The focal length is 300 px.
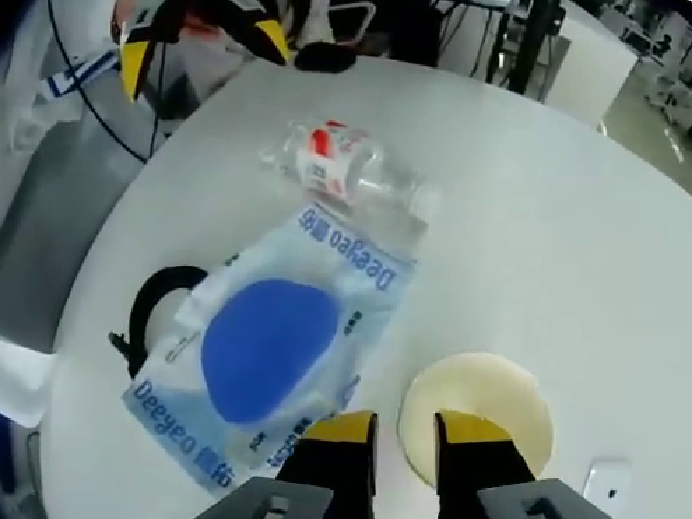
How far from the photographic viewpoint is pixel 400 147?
28.5cm

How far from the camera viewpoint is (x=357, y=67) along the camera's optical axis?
0.38 metres

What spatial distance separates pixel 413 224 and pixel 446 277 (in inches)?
2.10

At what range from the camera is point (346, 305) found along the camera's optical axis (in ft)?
0.67

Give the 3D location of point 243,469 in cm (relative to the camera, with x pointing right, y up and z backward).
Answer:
(-7.2, -13.0, -14.6)

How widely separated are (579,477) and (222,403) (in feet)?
0.88

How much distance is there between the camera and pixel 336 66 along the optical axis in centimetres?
36.9

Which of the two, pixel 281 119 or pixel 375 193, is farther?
pixel 281 119

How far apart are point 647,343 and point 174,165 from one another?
56.0cm

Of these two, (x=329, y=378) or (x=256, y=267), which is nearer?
(x=329, y=378)

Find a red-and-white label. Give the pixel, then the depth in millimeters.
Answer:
[319, 168], 220 millimeters

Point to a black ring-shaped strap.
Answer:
[148,309]

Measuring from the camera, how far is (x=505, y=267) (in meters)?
0.21

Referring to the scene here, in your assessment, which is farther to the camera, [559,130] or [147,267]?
[559,130]

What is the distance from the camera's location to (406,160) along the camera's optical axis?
276mm

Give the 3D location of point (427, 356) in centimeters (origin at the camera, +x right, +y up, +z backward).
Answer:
(5.4, -6.6, -18.9)

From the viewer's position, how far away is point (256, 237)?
24.8cm

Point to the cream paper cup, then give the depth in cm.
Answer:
[480, 381], 11.1 cm

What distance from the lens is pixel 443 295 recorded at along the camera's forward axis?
0.21 meters

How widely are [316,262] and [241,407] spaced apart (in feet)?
0.38
